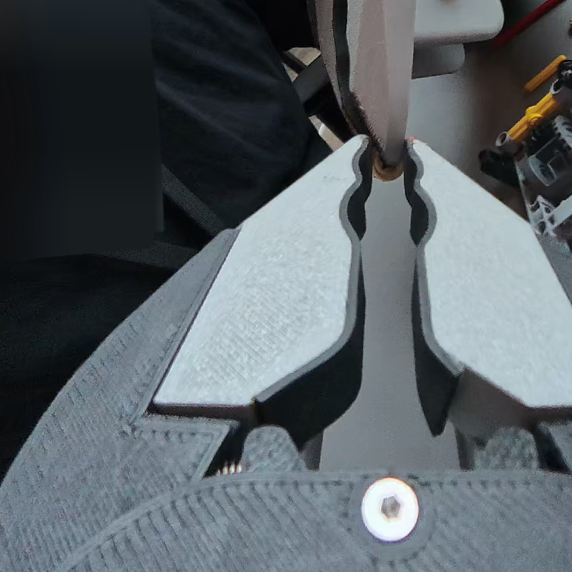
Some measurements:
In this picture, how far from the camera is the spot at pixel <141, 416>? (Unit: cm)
7.3 centimeters
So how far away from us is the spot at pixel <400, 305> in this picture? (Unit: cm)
22.4 centimeters
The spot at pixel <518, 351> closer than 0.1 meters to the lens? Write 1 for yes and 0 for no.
1
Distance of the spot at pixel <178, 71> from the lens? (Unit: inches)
12.4 inches
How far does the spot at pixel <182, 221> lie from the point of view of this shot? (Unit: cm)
30.6 centimeters
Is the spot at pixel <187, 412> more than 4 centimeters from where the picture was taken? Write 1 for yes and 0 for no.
1
